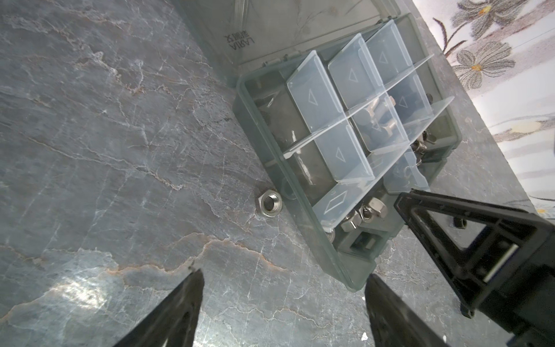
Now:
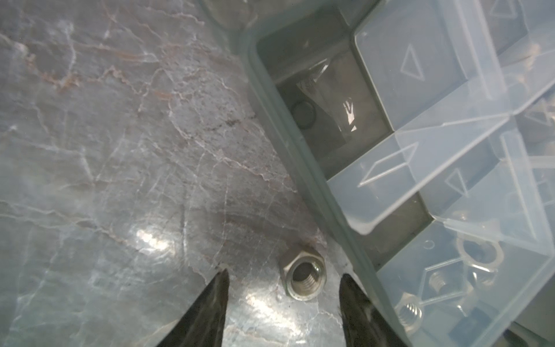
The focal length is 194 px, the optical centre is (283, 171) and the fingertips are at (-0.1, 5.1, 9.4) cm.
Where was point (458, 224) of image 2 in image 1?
[346, 180]
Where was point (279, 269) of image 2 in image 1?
[255, 204]
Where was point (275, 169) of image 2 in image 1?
[251, 146]
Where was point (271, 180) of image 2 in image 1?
[249, 152]
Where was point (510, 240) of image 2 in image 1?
[362, 179]
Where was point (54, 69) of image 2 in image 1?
[130, 83]
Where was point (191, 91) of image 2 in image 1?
[205, 101]
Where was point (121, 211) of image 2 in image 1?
[163, 163]
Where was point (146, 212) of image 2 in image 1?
[178, 164]
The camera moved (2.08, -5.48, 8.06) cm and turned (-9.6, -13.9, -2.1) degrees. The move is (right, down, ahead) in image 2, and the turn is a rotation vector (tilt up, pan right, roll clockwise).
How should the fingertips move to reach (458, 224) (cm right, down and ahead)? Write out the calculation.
Same point in image 1: (346, 180)
Lens distortion: small
Without the rotation = (346, 180) rotated by (9.6, 13.9, 2.1) degrees = (405, 150)
Parallax in y = 150 - 224 = -74 px
Pixels from centre = 150 - 171 = -21 px
Depth = (focal length × move down - pixels from centre × move ahead) / parallax = (194 × (-5.48) - (-21) × 8.06) / (-74) = (-1063.12 - (-169.26)) / (-74) = -893.86 / (-74) = 12.1 cm
Right of the camera ≈ 10.9 cm
Down from the camera ≈ 3.1 cm
Offset = (right, down, depth) - fingertips = (10.9, 3.1, 12.1) - (-0.1, 5.1, 9.4) = (11.0, -2.0, 2.7) cm
Would closing now pinch that exact spot? no
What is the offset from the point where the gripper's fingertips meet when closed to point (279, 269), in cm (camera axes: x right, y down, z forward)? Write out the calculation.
Same point in image 1: (255, 204)
Lens distortion: small
Without the rotation = (255, 204) rotated by (9.6, 13.9, 2.1) degrees = (302, 171)
Parallax in y = 171 - 269 = -98 px
Pixels from centre = 171 - 171 = 0 px
Depth = (focal length × move down - pixels from centre × move ahead) / parallax = (194 × (-5.48) - 0 × 8.06) / (-98) = (-1063.12 - 0) / (-98) = -1063.12 / (-98) = 10.8 cm
Right of the camera ≈ -0.3 cm
Down from the camera ≈ 5.1 cm
Offset = (right, down, depth) - fingertips = (-0.3, 5.1, 10.8) - (-0.1, 5.1, 9.4) = (-0.2, 0.0, 1.4) cm
Would closing now pinch that exact spot? maybe
